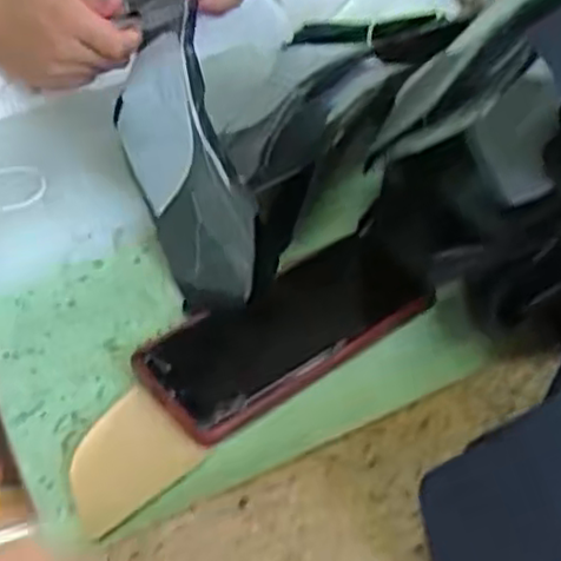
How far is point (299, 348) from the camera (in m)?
0.44
